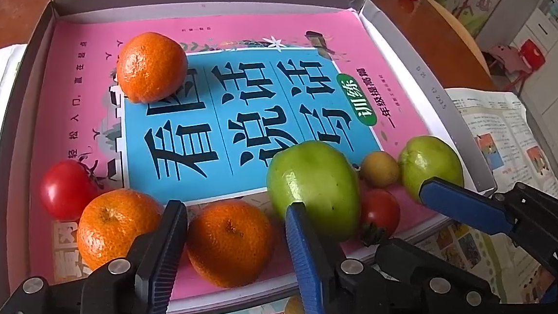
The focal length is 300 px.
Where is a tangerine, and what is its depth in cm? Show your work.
Position in the image: (152, 66)
Edge pixels: (118, 85), (182, 49)
Apparent size = sqrt((182 - 118)^2 + (85 - 49)^2) = 73 px
Real size ≈ 4.2 cm
Depth = focal length * real size / apparent size = 300 * 4.2 / 73 = 17.3 cm
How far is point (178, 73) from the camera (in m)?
0.169
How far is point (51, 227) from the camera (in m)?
0.127
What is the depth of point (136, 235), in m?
0.106
